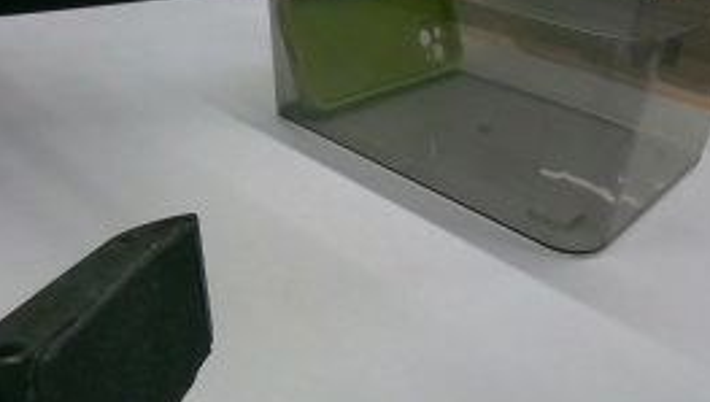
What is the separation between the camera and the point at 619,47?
0.20m

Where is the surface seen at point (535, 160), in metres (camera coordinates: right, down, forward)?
(0.077, -0.017, 0.240)

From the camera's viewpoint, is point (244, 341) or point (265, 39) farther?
point (265, 39)

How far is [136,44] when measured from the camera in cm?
49.1

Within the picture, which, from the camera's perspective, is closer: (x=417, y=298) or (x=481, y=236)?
(x=417, y=298)

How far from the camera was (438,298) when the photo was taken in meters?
0.23

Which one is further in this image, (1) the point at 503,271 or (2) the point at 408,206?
(2) the point at 408,206

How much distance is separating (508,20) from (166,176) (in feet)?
0.60

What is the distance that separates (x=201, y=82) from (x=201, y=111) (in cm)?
5.1

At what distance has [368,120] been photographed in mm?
310

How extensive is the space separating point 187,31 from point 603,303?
42.9 cm

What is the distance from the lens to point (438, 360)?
0.654 feet

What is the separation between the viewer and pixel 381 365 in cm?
19.8

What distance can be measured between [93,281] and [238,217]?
202mm

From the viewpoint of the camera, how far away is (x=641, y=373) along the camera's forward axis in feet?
0.63

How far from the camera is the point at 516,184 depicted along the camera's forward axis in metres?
0.25

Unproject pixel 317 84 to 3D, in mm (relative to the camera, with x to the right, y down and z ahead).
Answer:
(-20, -65, 331)
